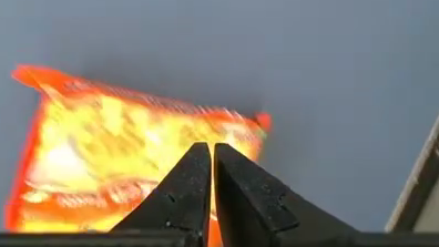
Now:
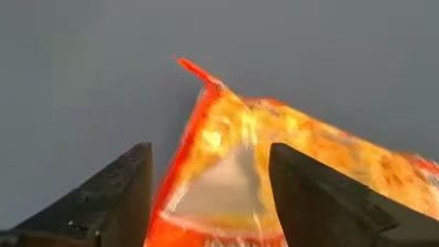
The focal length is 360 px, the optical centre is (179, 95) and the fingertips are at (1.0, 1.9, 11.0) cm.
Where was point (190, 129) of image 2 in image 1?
[35, 124]
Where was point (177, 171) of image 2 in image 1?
[32, 154]
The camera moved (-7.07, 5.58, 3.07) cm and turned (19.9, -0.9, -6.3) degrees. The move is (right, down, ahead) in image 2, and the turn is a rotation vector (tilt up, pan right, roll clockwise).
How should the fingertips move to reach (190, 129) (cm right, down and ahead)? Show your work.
Same point in image 1: (35, 124)
Lens distortion: small
Corrected for the turn = (35, 124) rotated by (-19.9, 0.9, 6.3) degrees = (20, 240)
Parallax in x = 20 - 190 = -170 px
Pixels from centre = 20 - 179 = -159 px
Depth = (focal length × move right - pixels from centre × move ahead) / parallax = (360 × (-7.07) - (-159) × 3.07) / (-170) = (-2545.2 - (-488.13)) / (-170) = -2057.07 / (-170) = 12.1 cm
Right of the camera = (x - centre x) × depth / focal length = (190 - 179) × 12.1 / 360 = 0.4 cm
Down from the camera = (y - centre y) × depth / focal length = (129 - 95) × 12.1 / 360 = 1.1 cm
Offset = (right, down, depth) - fingertips = (0.4, 1.1, 12.1) - (1.0, 1.9, 11.0) = (-0.6, -0.8, 1.1) cm
Between the fingers? maybe
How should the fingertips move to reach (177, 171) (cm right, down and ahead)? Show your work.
Same point in image 1: (32, 154)
Lens distortion: small
Corrected for the turn = (32, 154) rotated by (-19.9, 0.9, 6.3) degrees = (8, 276)
Parallax in x = 8 - 177 = -169 px
Pixels from centre = 8 - 179 = -171 px
Depth = (focal length × move right - pixels from centre × move ahead) / parallax = (360 × (-7.07) - (-171) × 3.07) / (-169) = (-2545.2 - (-524.97)) / (-169) = -2020.23 / (-169) = 12.0 cm
Right of the camera = (x - centre x) × depth / focal length = (177 - 179) × 12.0 / 360 = -0.1 cm
Down from the camera = (y - centre y) × depth / focal length = (171 - 95) × 12.0 / 360 = 2.5 cm
Offset = (right, down, depth) - fingertips = (-0.1, 2.5, 12.0) - (1.0, 1.9, 11.0) = (-1.1, 0.6, 1.0) cm
Between the fingers? maybe
